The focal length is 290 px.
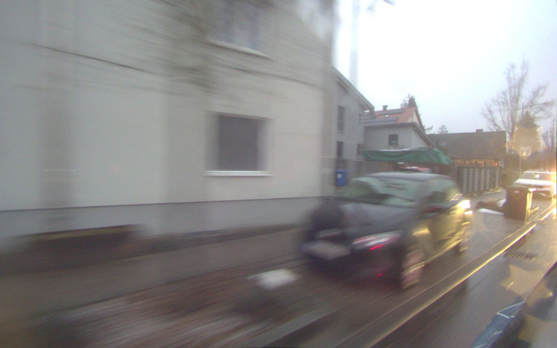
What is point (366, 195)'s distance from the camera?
18.8 feet

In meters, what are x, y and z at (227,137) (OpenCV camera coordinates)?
(-1.10, -0.74, 6.62)

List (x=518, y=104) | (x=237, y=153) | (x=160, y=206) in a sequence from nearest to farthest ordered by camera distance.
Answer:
(x=160, y=206), (x=237, y=153), (x=518, y=104)

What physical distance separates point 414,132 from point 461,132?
33.3 meters

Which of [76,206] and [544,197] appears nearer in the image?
[76,206]

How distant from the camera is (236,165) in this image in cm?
674

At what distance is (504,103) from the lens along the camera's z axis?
39.0ft

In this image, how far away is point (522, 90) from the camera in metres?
11.4

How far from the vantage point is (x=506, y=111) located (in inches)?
462

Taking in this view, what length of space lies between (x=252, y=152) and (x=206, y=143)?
3.85ft

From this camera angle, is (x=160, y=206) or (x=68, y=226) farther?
(x=160, y=206)

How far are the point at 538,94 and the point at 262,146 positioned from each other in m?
11.1

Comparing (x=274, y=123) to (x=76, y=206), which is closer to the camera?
(x=76, y=206)

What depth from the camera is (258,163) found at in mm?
7029

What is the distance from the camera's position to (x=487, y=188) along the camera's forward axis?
62.4ft

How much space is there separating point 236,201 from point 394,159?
14211 mm

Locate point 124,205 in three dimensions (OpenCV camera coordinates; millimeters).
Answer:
(-2832, 625, 5440)

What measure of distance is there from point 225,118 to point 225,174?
1235 mm

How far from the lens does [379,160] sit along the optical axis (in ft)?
61.2

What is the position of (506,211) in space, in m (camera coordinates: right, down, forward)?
(8.66, 1.46, 10.75)

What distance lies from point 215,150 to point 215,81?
13.6 feet

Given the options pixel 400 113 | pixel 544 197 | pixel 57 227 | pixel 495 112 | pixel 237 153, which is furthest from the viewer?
pixel 400 113

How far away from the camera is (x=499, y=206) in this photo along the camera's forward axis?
11166mm
